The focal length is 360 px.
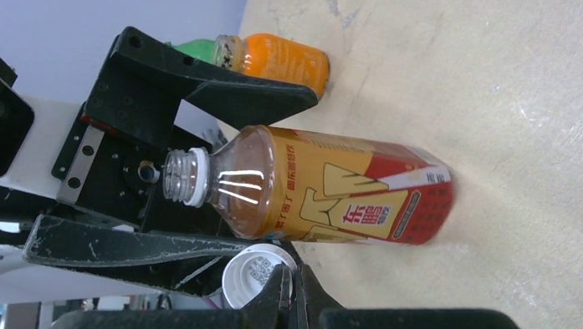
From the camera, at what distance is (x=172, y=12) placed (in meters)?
0.63

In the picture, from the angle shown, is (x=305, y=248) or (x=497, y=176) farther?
(x=305, y=248)

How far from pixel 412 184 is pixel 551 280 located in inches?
3.51

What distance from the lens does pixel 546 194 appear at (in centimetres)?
19.7

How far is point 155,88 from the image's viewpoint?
23.4 cm

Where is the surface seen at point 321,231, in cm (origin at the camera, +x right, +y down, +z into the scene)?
(1.6, 3.7, 19.5)

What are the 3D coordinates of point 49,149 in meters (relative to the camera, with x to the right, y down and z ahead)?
(-0.134, -0.008, 0.203)

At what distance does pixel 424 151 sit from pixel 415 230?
0.209ft

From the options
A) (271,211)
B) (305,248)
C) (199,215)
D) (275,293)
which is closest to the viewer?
(275,293)

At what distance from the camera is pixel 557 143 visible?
195 millimetres

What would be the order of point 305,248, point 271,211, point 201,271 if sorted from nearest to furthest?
point 271,211 < point 201,271 < point 305,248

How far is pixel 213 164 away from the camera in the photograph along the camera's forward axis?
0.19 meters

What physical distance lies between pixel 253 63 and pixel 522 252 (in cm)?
27.3

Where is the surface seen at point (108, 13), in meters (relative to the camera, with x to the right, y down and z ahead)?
(-0.296, -0.243, 0.600)

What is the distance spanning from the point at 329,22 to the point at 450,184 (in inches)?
9.87

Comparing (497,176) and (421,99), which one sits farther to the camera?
(421,99)

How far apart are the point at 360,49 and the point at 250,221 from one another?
240 millimetres

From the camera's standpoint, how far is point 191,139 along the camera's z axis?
261 millimetres

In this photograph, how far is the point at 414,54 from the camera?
0.29 meters

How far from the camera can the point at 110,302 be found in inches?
63.43

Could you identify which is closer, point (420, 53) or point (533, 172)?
point (533, 172)

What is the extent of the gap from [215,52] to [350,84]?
5.41 inches

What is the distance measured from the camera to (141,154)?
0.755 ft
